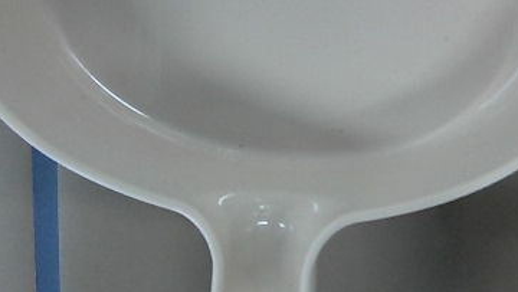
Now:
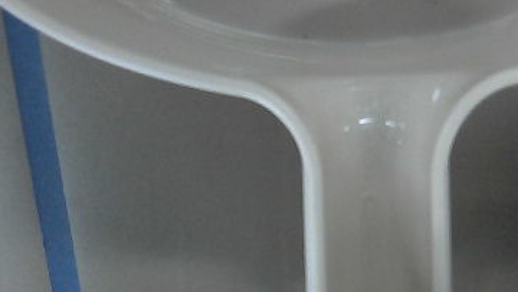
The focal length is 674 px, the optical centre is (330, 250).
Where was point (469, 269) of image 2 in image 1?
out of view
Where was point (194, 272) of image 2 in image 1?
out of view
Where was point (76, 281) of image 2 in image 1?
out of view
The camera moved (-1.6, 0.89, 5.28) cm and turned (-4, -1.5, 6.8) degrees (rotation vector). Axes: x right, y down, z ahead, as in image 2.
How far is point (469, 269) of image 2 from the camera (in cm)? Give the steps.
Match in image 1: out of view, so can't triangulate
Depth ≈ 21.7 cm
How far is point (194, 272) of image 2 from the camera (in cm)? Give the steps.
Match in image 1: out of view, so can't triangulate
Depth ≈ 22.0 cm
